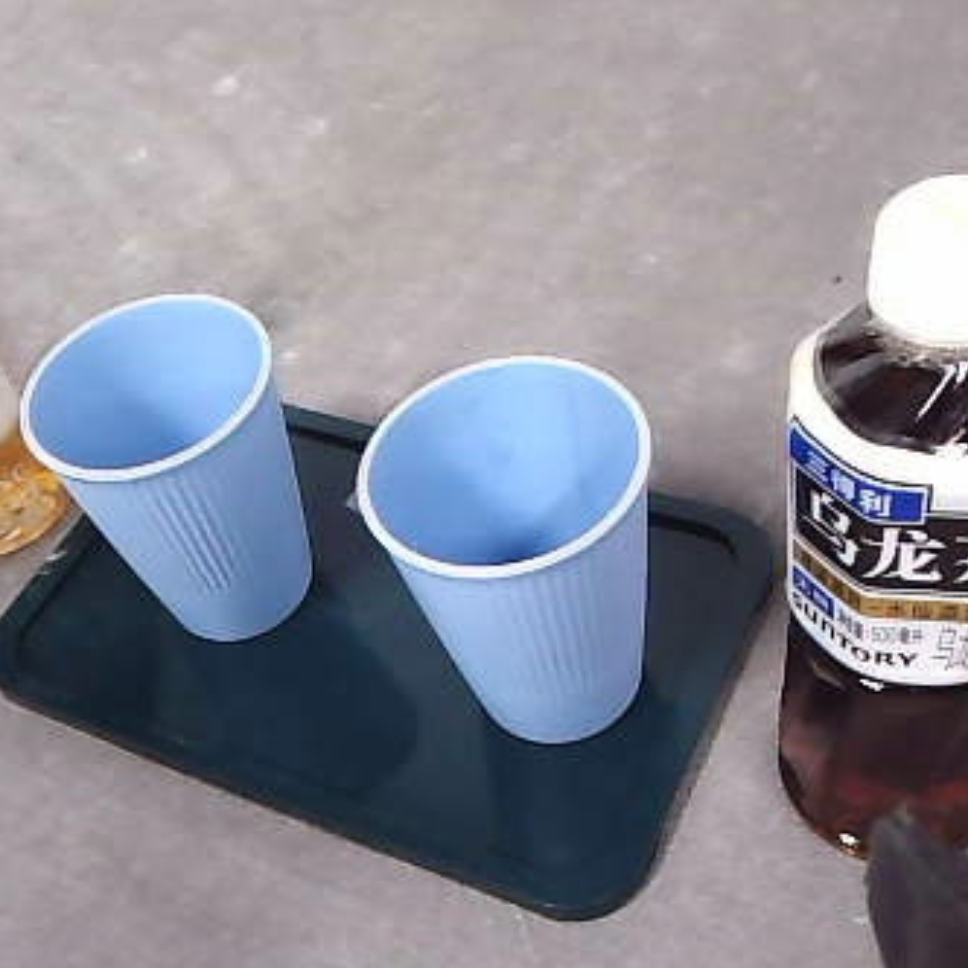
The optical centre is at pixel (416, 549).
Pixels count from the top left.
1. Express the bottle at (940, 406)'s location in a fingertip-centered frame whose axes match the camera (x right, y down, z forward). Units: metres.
(0.101, -0.058, 0.134)
